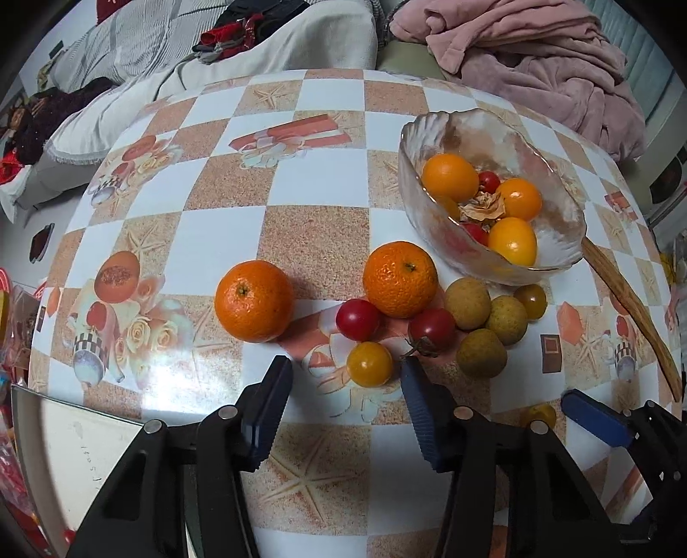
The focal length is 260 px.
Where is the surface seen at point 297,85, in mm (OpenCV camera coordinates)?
(-52, -225, 218)

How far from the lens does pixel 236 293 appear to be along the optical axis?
10.7 cm

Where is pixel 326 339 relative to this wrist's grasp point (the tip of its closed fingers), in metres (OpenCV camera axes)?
(-0.010, -0.012, 0.001)

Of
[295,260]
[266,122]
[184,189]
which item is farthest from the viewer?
[266,122]

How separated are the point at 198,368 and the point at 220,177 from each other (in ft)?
0.46

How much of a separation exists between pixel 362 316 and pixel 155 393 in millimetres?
126

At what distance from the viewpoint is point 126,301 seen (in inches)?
5.26

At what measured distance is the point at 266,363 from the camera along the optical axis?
4.96 inches

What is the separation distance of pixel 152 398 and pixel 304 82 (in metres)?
0.32

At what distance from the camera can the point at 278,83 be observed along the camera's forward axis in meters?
0.22

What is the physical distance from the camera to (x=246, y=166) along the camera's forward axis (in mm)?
176

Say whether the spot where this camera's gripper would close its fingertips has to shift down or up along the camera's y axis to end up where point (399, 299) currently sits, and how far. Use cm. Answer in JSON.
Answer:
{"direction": "up", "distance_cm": 3.2}

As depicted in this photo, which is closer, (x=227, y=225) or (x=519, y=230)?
(x=519, y=230)

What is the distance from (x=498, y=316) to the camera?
119 mm

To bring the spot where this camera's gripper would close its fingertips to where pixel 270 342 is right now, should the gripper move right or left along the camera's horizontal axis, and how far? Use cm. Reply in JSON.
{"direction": "left", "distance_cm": 3.8}

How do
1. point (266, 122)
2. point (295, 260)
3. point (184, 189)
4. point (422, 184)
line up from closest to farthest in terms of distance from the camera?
point (422, 184)
point (295, 260)
point (184, 189)
point (266, 122)

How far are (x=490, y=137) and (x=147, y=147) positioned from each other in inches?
13.05

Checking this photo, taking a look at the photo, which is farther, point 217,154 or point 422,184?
point 217,154

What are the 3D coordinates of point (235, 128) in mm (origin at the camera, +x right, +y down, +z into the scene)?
(-104, -155, 197)

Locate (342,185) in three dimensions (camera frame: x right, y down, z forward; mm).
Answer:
(-2, -74, 170)

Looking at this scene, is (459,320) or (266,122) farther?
(266,122)

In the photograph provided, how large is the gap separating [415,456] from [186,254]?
178mm

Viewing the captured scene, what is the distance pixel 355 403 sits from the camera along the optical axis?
0.12 metres

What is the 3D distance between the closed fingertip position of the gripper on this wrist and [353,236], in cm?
7.3

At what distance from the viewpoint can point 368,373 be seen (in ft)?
0.36

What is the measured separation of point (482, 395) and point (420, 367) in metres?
0.05

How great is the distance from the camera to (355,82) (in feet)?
0.72
